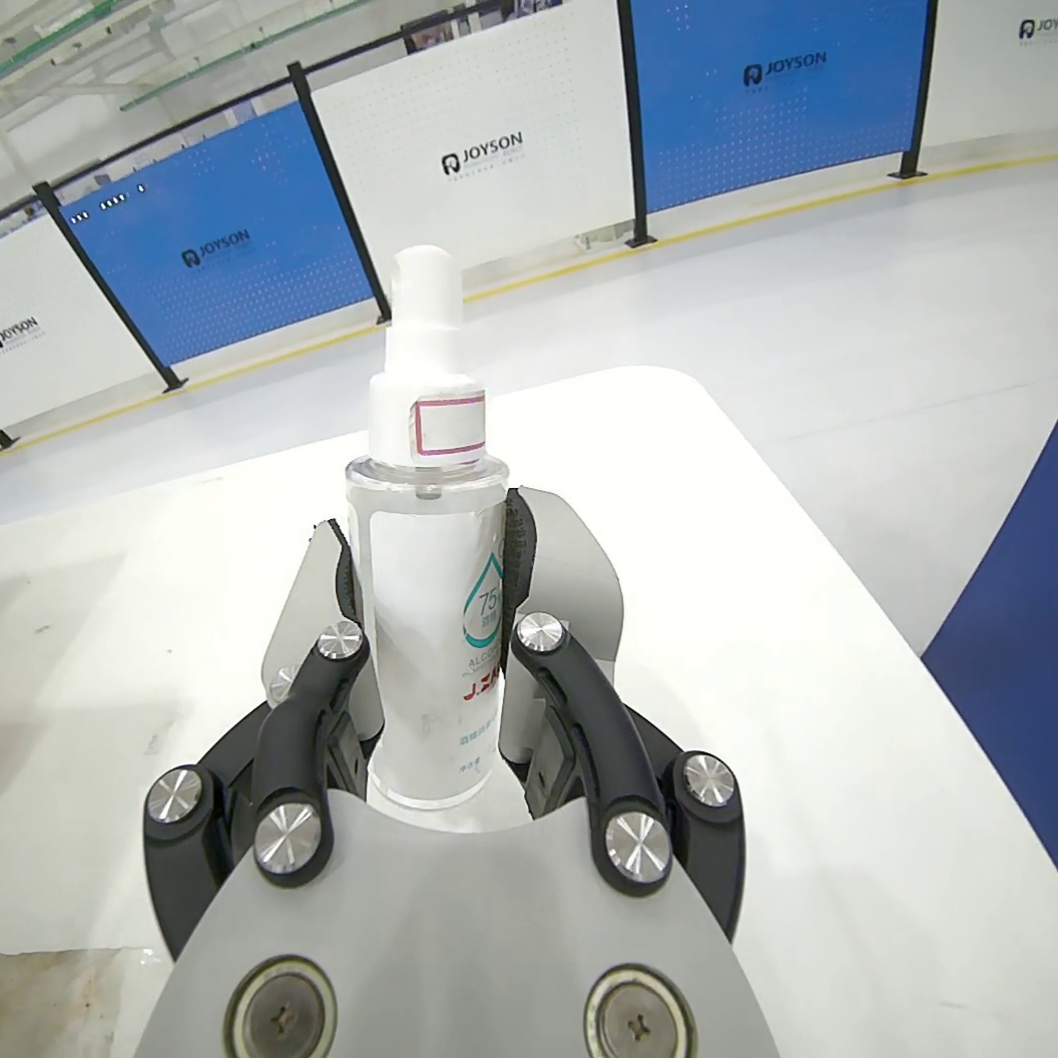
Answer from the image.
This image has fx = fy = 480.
Please estimate how far the bottle at (425, 497) lies from the metal rod at (42, 188).
Straight line: 342.6 cm.
What's the actual width across the bottle?
About 3.3 cm, judging by the image.
I'm curious how long the bottle is.
Probably 12.7 cm.
i need the depth for the bottle
Depth: 9.6 cm.
